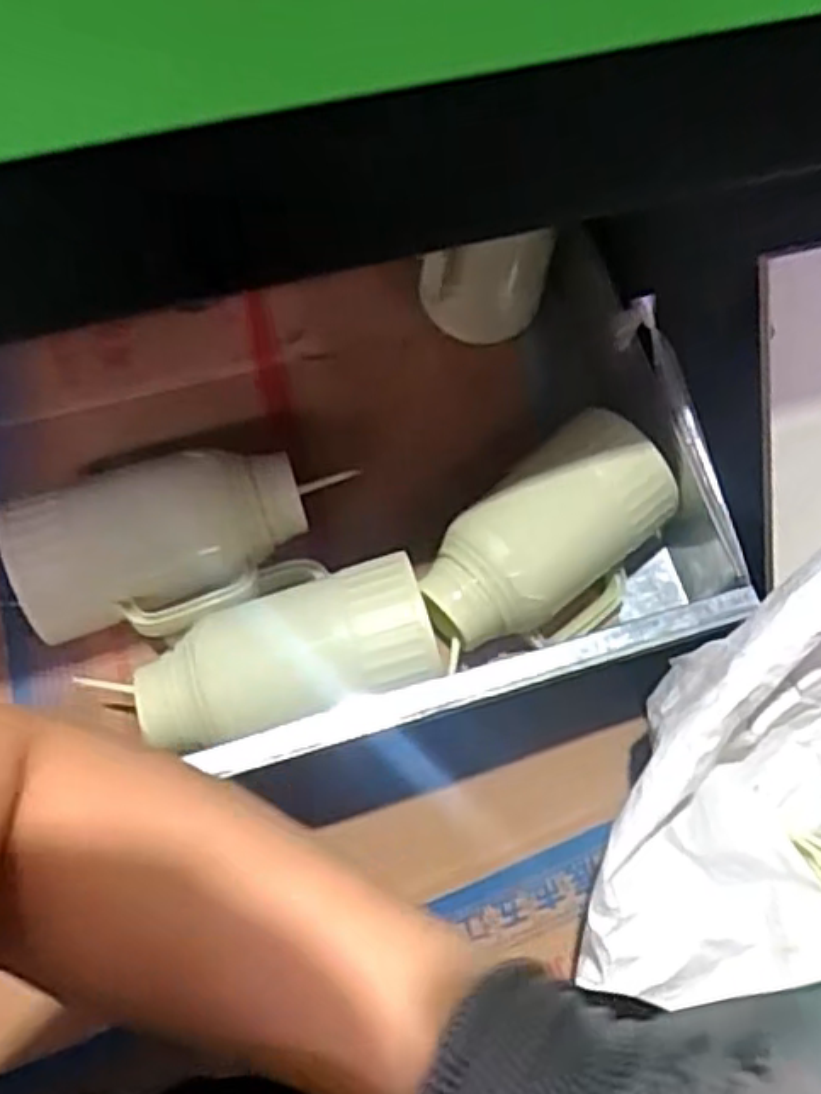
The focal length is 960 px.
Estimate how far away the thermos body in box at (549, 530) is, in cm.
94.7
